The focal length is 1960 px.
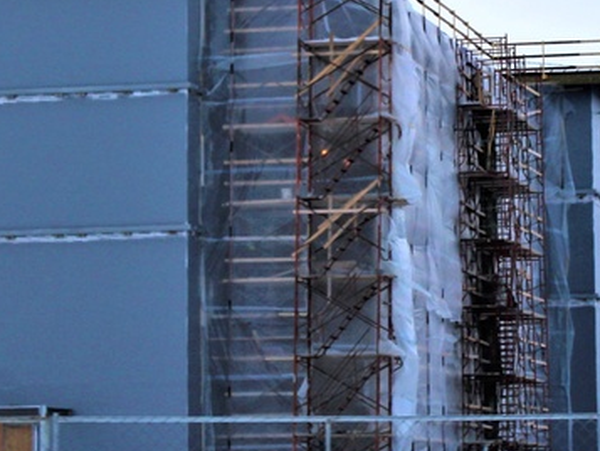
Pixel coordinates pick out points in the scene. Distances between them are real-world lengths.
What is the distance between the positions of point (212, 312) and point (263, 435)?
3002mm

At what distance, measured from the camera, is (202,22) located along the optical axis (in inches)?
1783

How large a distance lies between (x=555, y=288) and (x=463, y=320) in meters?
9.22

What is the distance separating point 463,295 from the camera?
53.3m

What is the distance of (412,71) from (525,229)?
1295 cm

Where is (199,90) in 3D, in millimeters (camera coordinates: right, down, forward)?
(-2297, -3093, 44899)

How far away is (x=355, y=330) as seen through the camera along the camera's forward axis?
4447 cm

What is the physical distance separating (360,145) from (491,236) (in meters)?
12.5

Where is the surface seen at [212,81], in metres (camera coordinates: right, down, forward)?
(-2.01, -3.31, 45.28)

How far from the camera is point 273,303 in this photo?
4467cm

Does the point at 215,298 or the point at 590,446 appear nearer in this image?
the point at 215,298

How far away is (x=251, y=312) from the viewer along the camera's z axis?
44675mm

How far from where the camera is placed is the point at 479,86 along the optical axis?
54.8 meters

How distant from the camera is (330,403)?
145ft

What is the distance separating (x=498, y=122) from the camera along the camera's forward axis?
55.8m

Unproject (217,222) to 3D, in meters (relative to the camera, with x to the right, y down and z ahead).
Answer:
(-1.88, -0.06, 45.02)

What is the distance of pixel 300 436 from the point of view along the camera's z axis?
4367 cm

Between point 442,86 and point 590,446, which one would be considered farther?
point 590,446

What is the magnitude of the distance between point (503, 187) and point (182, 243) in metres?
14.2

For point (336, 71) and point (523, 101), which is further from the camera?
point (523, 101)

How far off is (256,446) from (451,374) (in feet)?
28.6
